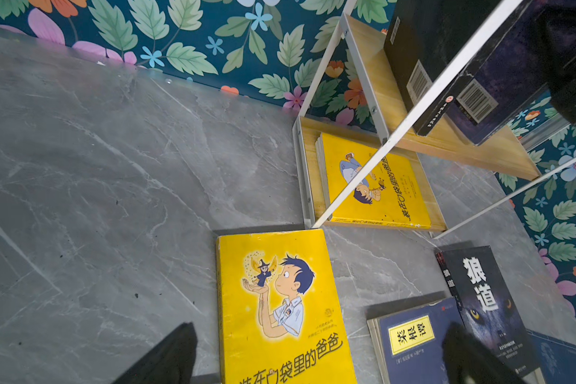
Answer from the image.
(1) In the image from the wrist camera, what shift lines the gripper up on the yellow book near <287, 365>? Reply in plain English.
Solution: 35 mm left and 197 mm down in the gripper's own frame.
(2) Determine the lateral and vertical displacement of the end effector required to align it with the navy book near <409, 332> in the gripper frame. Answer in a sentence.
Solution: The in-plane displacement from the gripper axis to the navy book near <409, 332> amounts to 131 mm right and 242 mm down.
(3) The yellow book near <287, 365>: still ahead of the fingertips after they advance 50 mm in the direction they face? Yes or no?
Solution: yes
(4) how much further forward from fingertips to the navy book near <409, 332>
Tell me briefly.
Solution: 177 mm or so.
